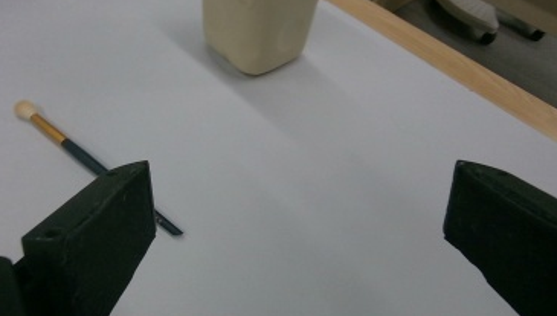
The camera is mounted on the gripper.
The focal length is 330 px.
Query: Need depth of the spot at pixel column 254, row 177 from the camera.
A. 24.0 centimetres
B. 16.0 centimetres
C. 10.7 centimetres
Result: A.
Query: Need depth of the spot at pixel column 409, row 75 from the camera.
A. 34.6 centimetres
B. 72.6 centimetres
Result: A.
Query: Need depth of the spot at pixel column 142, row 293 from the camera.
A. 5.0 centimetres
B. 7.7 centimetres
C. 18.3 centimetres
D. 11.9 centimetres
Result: C.
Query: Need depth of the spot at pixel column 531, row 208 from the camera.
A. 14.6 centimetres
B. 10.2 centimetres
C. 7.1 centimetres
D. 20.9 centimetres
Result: C.
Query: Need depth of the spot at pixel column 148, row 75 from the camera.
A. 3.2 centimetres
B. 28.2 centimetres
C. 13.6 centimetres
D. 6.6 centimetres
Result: B.
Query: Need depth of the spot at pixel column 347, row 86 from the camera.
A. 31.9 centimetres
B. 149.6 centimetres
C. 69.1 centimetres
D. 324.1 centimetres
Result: A.
